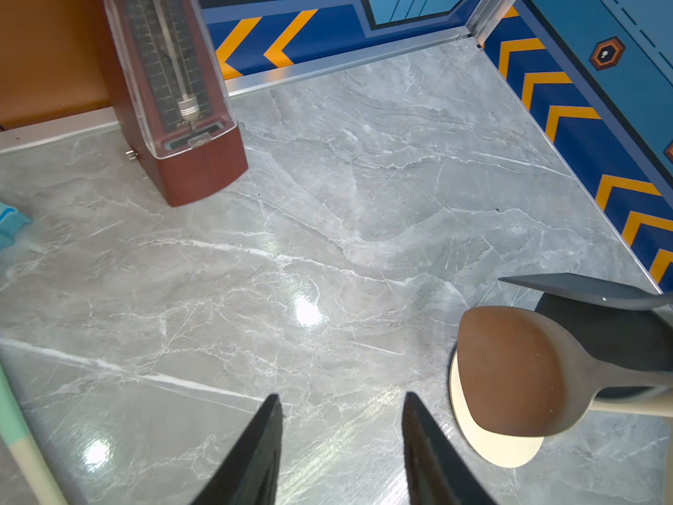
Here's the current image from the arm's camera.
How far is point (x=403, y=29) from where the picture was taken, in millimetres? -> The camera is 501 millimetres from point (x=403, y=29).
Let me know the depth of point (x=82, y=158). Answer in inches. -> Depth: 11.2 inches.
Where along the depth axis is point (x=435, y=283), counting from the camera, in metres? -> Approximately 0.360 metres.
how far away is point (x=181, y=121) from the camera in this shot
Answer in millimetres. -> Point (x=181, y=121) sits about 235 millimetres away.
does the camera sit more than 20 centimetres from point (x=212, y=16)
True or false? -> true
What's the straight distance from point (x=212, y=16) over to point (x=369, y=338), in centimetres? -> Estimated: 37.5 centimetres.
